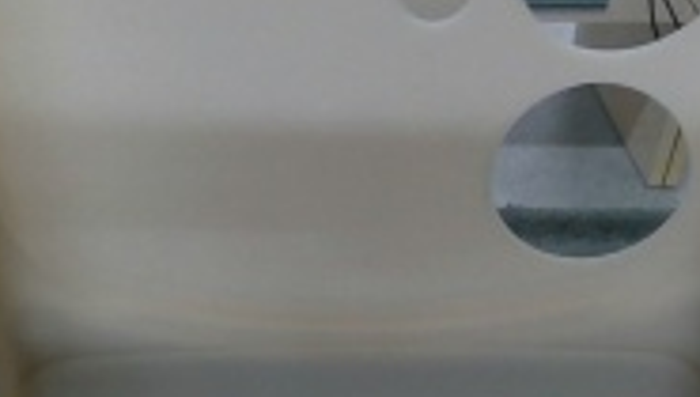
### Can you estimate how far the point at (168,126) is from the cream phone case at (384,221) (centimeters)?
Around 2.0 cm, point to point.

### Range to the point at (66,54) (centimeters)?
Roughly 6.4 cm from the viewpoint.

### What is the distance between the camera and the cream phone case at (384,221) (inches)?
It's 2.8 in away.

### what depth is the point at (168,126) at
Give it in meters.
0.067 m from the camera.

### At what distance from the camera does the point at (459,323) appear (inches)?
I'd estimate 3.0 in.

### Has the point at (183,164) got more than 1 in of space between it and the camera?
Yes.

